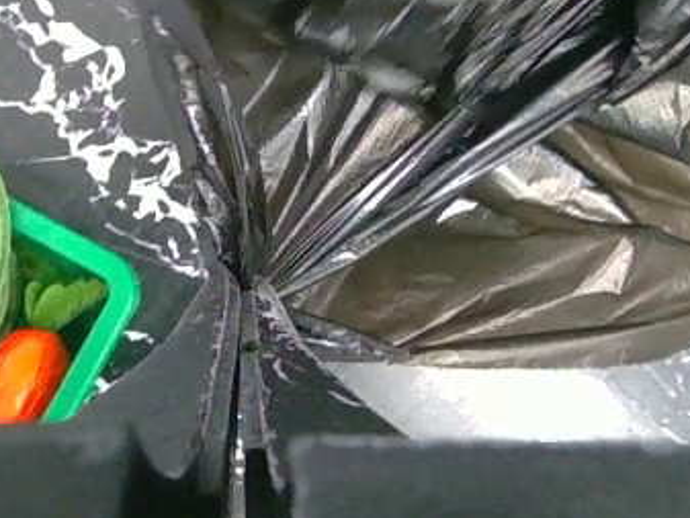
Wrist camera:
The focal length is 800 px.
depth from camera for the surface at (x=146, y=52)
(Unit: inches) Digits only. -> 16.7
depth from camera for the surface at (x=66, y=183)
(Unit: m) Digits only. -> 0.414
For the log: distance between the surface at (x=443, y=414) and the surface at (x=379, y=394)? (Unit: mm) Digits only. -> 336
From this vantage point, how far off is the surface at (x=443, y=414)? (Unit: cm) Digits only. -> 41.9
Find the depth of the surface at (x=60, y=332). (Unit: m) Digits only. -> 0.384
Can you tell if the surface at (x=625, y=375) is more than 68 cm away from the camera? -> No.
